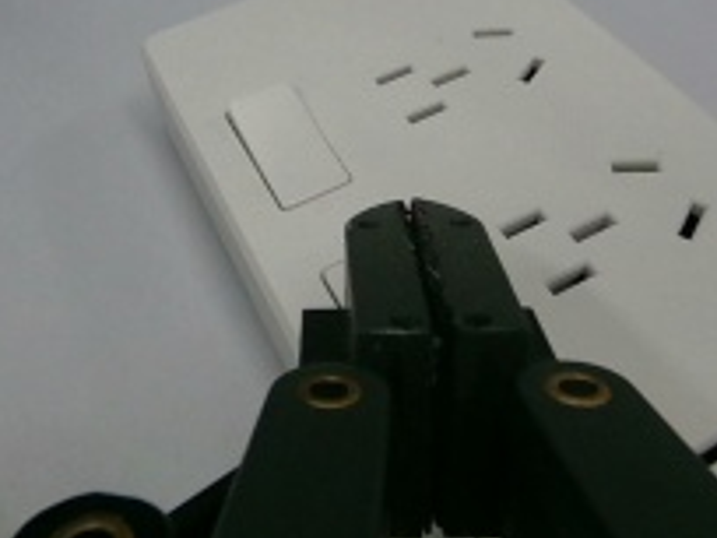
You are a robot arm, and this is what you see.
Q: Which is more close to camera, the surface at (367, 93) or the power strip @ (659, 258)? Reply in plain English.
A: In the depth comparison of the surface at (367, 93) and the power strip @ (659, 258), the closer one is the power strip @ (659, 258).
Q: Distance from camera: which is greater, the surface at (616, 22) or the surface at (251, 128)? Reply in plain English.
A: Between the surface at (616, 22) and the surface at (251, 128), the object deeper in the scene is the surface at (616, 22).
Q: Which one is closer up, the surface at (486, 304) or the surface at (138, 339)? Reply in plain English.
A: Depth-wise, of the surface at (486, 304) and the surface at (138, 339), the nearer is the surface at (486, 304).
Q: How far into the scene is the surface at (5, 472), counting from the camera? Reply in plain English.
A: From the viewpoint of this photo, the surface at (5, 472) is 133 millimeters away.
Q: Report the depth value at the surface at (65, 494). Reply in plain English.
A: The depth of the surface at (65, 494) is 130 millimeters.
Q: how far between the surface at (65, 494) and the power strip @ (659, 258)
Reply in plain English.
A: Measured in 3D, the distance from the surface at (65, 494) to the power strip @ (659, 258) is 104 millimeters.
